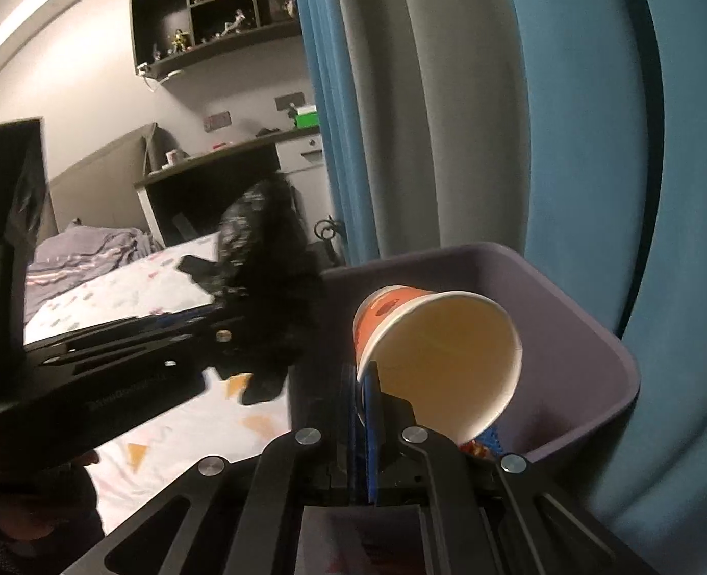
Question: Pixel (279, 450) is how far from the camera in cm? Return JSON.
Answer: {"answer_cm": 7.2}

Question: the depth at pixel (211, 169) in cm? Return JSON.
Answer: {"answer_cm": 147.4}

Question: Find the depth of pixel (194, 97). (Unit: cm) Return JSON.
Answer: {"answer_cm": 150.7}

Question: Tell me the distance from the camera to pixel (212, 135). (Unit: cm) Return JSON.
Answer: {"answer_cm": 166.0}

Question: Pixel (296, 474) — depth in cm? Return JSON.
Answer: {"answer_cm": 6.6}

Question: From this vantage point, how far off is pixel (466, 358) in cm? Return JSON.
Answer: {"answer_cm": 13.3}

